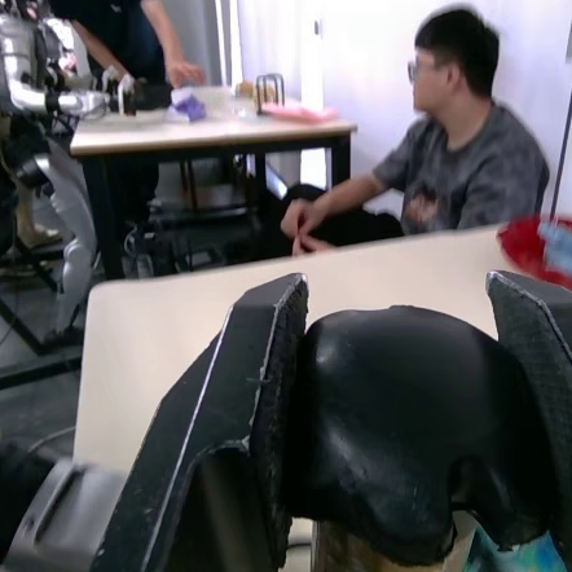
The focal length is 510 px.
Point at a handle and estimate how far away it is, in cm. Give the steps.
Location: (405, 422)
Edges: (289, 436), (545, 436)
Span in the image = 545 − 289 = 256 px
True span ≈ 3.6 cm
Depth = focal length × true span / span in the image = 510 × 3.6 / 256 = 7.2 cm
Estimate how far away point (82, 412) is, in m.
0.495
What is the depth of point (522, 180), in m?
1.052
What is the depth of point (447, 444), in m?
0.065
